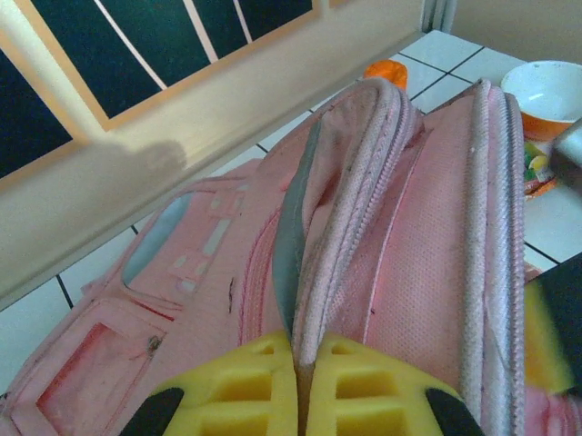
- Do you think the point at column 323, row 79 or the point at column 108, row 412 is closer to the camera?
- the point at column 108, row 412
- Which is the far one, the point at column 346, row 72 or the point at column 451, row 133?
- the point at column 346, row 72
- i need the depth for the point at column 504, row 34
(in cm) A rough figure will do. Don't use digits.
- fifty-nine centimetres
- distance from camera to the point at column 182, row 63, in cm? A rough figure will do. Don't use digits.
- forty-two centimetres
- What's the z-distance of the point at column 486, row 338 from the camera, in cm? A rough figure will do. Don't use digits.
- seven centimetres
- Using depth, how far is the point at column 451, row 133 from the point at column 323, row 79, in cm? A rough figure will do. Don't use digits.
- fifty-two centimetres
